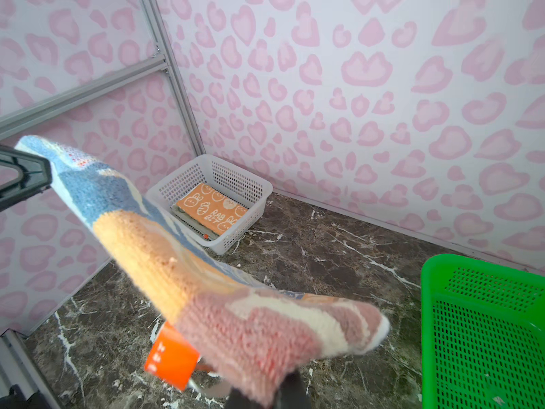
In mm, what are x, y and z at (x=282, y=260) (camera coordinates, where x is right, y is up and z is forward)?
(25, -142, 624)

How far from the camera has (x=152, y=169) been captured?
802 millimetres

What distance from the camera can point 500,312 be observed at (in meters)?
0.475

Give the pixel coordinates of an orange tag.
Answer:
[172,357]

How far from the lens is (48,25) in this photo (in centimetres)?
49.1

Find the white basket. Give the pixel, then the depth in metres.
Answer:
(230, 175), 0.790 metres

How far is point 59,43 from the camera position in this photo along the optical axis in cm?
51.3

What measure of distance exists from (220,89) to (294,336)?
29.92 inches

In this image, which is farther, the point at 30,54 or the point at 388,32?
the point at 30,54

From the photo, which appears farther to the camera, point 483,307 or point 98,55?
point 98,55

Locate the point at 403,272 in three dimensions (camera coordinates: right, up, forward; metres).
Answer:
(0.317, -0.155, 0.567)

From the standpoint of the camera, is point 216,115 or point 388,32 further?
point 216,115

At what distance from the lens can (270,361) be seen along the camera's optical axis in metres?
0.066

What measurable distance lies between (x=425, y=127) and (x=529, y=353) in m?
0.438

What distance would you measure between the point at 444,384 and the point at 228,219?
1.910 feet

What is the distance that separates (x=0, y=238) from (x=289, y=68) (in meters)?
0.784

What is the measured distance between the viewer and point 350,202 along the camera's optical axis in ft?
2.379

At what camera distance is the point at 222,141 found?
33.49 inches

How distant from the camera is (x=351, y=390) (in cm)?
42.4
